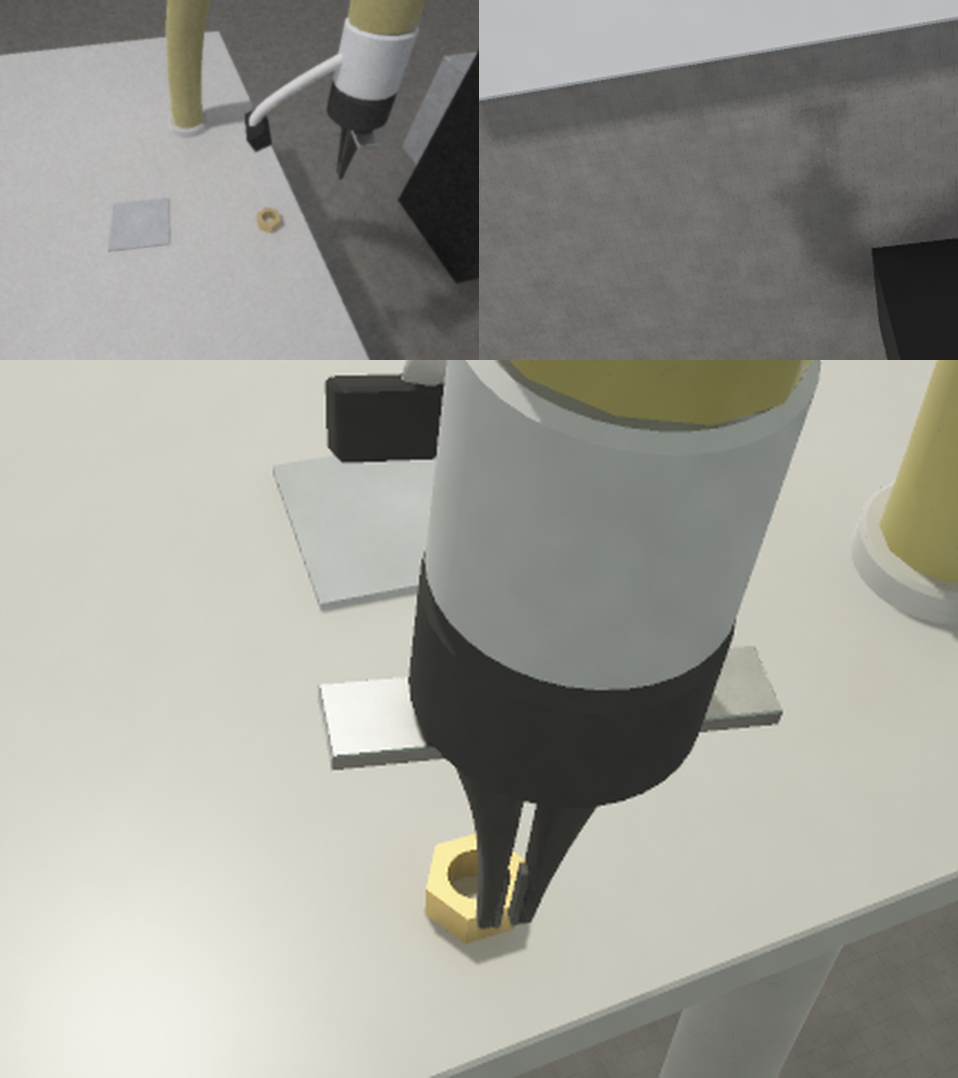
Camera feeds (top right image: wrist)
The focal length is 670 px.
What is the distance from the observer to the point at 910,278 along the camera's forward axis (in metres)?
1.40

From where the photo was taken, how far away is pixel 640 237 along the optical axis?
1.50 metres

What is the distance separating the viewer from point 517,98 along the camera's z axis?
4.321 feet

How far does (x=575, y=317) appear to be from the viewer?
165.2 cm

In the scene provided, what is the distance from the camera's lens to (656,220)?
4.846 ft

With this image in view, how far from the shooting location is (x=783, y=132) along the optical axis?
1343 mm

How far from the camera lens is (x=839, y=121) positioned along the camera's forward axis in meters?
1.33

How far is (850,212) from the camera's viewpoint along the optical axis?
144.9cm
